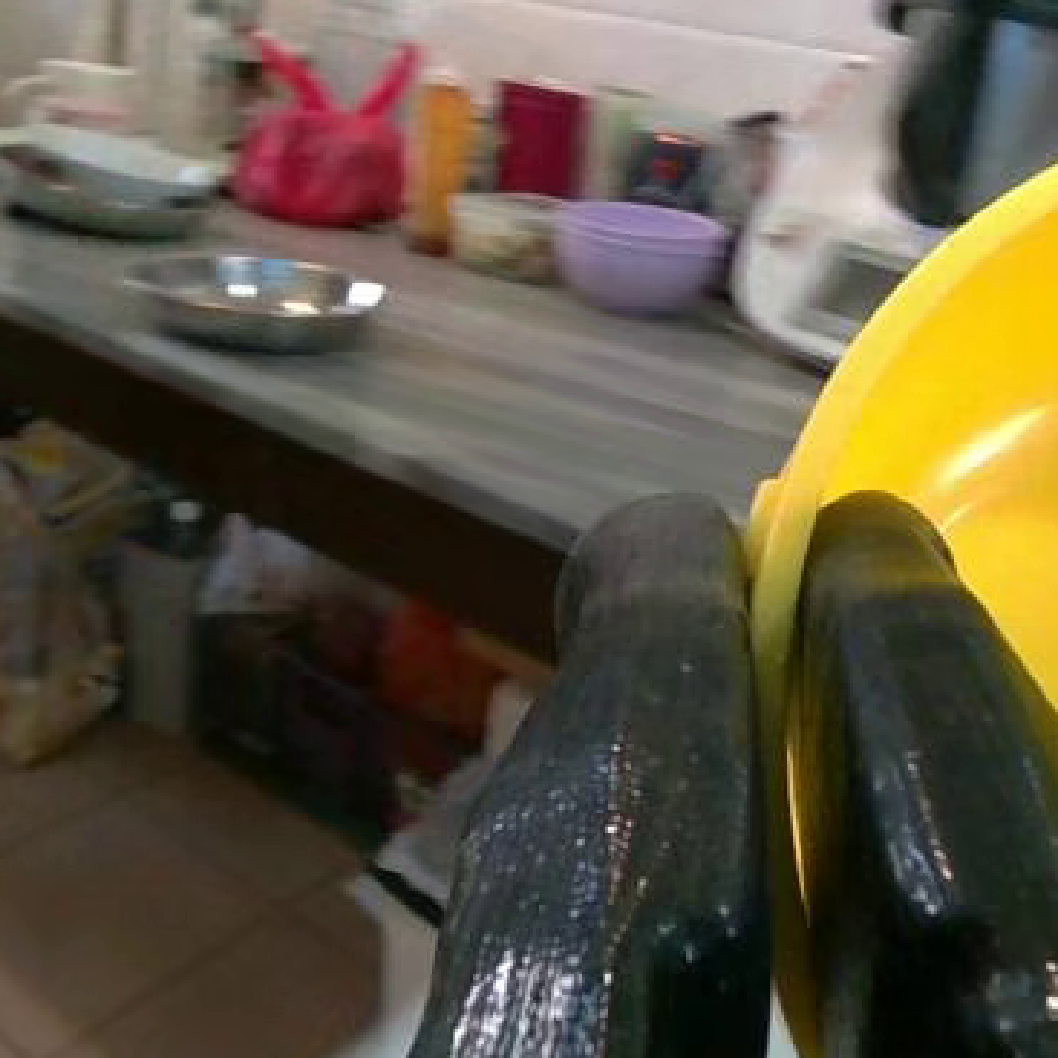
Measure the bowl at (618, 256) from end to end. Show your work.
Actual size ~ 13.3 cm
Endpoints: (557, 246), (716, 273)
Size in pixels = sqrt((716 - 557)**2 + (273 - 246)**2) = 161 px
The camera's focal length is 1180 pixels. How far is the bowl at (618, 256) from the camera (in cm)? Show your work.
Distance from the camera = focal length * actual size / size in pixels = 1180 * 13.3 / 161 = 97.5 cm
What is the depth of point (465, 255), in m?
1.038
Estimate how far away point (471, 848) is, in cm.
6.2
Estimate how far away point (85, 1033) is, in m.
1.054
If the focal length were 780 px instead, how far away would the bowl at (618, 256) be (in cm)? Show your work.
Distance from the camera = focal length * actual size / size in pixels = 780 * 13.3 / 161 = 64.4 cm
